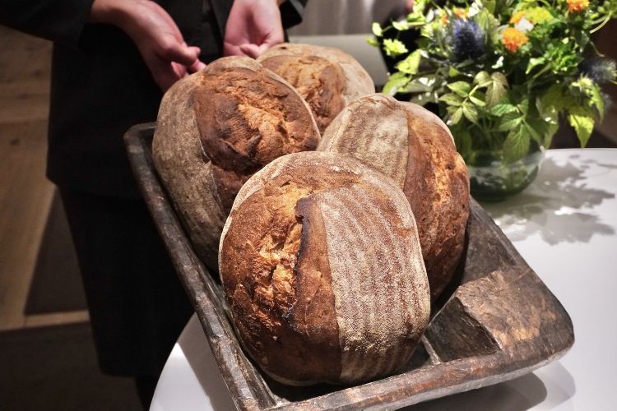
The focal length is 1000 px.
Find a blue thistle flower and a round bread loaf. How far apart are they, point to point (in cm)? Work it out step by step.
Blue thistle flower: at (466, 39), depth ≈ 135.2 cm
Round bread loaf: at (324, 270), depth ≈ 106.3 cm
Difference across the image ≈ 35.2 cm
Depth difference = 135.2 - 106.3 = 28.9 cm
Total distance = √(difference across the image² + depth difference²) = √(35.2² + 28.9²) = 45.5 cm
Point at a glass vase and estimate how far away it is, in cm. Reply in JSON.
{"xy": [502, 173], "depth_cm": 143.1}
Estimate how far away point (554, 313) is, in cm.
112.9
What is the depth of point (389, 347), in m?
1.079
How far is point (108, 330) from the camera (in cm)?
166.5
